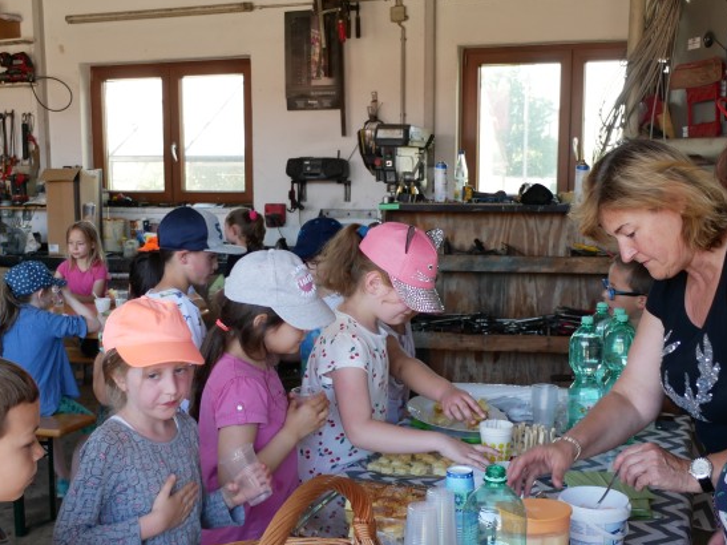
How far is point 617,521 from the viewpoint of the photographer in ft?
5.33

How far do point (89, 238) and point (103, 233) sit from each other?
2.07 meters

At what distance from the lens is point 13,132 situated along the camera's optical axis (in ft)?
28.0

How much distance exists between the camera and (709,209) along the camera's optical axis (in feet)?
6.15

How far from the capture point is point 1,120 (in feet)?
28.0

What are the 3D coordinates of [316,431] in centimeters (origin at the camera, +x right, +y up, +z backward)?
(-13, -44, -240)

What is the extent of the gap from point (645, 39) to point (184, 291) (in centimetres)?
361

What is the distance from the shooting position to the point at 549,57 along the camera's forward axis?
7.07 meters

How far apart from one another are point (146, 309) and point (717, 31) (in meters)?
4.20

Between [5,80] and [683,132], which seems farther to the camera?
[5,80]

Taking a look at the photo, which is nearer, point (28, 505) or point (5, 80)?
point (28, 505)

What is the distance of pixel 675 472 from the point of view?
1798 millimetres

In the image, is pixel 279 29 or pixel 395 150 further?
pixel 279 29

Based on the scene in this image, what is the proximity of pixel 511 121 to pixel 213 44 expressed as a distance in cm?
271

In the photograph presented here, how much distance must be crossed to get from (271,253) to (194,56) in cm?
594

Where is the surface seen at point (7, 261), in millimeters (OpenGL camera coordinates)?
(-3068, 96, -7427)

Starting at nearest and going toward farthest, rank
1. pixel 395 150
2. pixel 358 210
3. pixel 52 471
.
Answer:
pixel 52 471 → pixel 395 150 → pixel 358 210

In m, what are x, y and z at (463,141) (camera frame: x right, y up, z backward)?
(0.83, 1.09, -7.34)

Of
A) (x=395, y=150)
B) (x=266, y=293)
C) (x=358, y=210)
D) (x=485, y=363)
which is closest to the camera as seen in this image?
(x=266, y=293)

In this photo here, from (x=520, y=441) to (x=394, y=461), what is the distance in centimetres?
36

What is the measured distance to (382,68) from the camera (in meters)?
7.33

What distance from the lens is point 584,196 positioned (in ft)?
6.81

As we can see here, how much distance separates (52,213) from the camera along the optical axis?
25.8 ft
